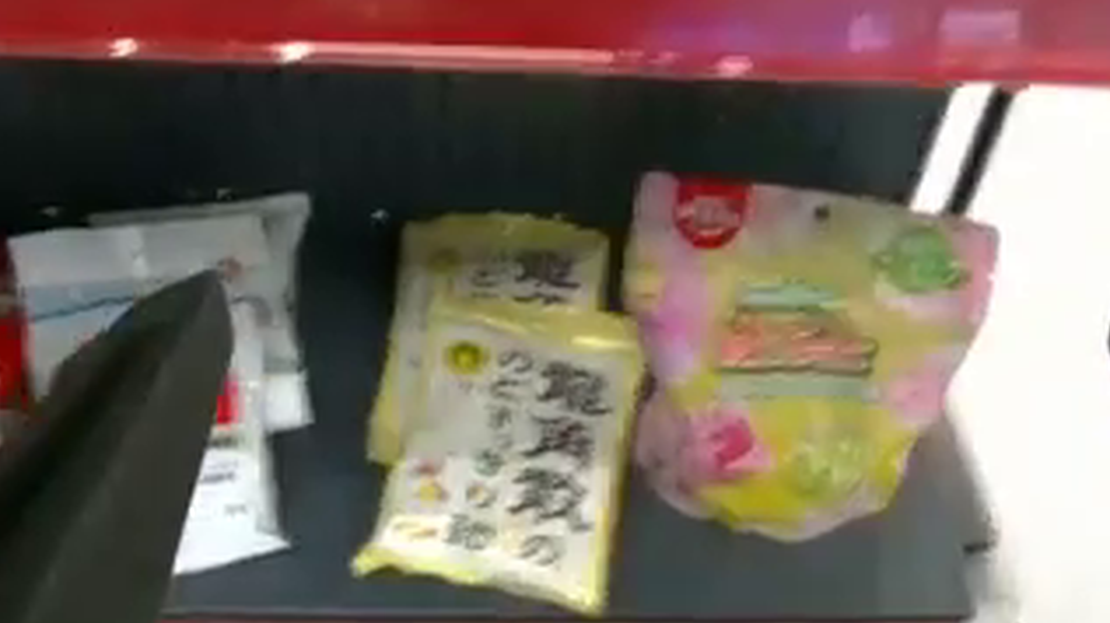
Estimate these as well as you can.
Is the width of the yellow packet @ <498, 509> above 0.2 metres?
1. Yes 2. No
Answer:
2. No
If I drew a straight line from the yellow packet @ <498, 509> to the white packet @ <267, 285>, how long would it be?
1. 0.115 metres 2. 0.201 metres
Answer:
2. 0.201 metres
